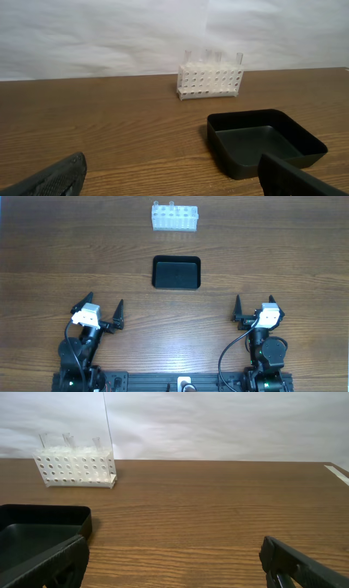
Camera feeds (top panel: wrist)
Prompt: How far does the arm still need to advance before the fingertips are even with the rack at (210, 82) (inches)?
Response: About 15.4 in

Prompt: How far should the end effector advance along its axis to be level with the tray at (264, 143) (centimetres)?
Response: About 21.6 cm

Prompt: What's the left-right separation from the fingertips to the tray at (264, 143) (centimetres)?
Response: Right 18.4 cm

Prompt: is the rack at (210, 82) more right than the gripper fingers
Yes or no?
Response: Yes

